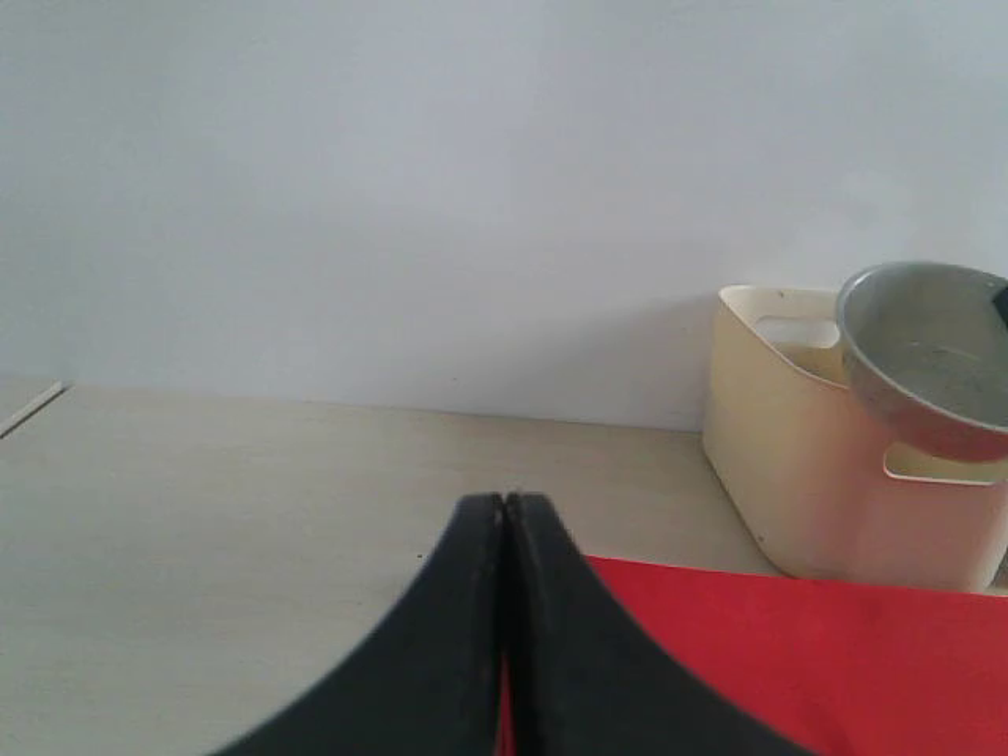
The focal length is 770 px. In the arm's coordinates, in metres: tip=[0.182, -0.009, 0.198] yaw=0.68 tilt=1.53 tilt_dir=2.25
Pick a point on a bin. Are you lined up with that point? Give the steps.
Bin: pixel (804, 457)
Going straight down, the gripper lands: below the picture
Offset right in the picture ≈ 0.209 m
Offset up in the picture ≈ 0.334 m
Picture right, in the arm's axes = (cos(yaw), sin(yaw)) = (cos(0.68), sin(0.68)) = (0.778, 0.629)
Picture up, in the arm's axes = (-sin(yaw), cos(yaw)) = (-0.629, 0.778)
Move = offset right × picture right + offset up × picture up = 0.209 × (0.778, 0.629) + 0.334 × (-0.629, 0.778) = (-0.047, 0.391) m
New position = tip + move = (0.182, -0.009) + (-0.047, 0.391) = (0.135, 0.382) m
Length of the move = √((-0.047)² + 0.391²) = 0.394 m
Lined up (within 0.02 m)? 0.394 ≥ 0.02, so no
